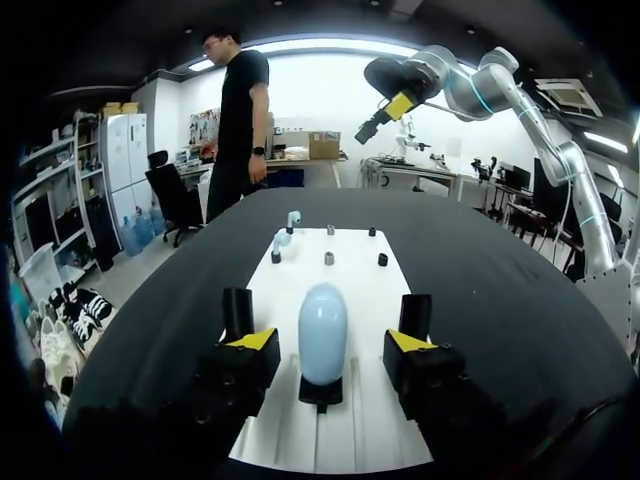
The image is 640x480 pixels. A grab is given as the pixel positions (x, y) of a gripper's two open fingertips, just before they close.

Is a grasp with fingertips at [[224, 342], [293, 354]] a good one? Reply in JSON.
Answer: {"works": false, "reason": "finger_hits_object"}

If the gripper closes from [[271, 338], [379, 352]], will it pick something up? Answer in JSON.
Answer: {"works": true}

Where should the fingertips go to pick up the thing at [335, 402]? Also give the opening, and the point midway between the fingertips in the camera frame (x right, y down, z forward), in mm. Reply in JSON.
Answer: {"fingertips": [[280, 350], [366, 355]], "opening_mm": 46, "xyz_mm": [-6, 54, 102]}

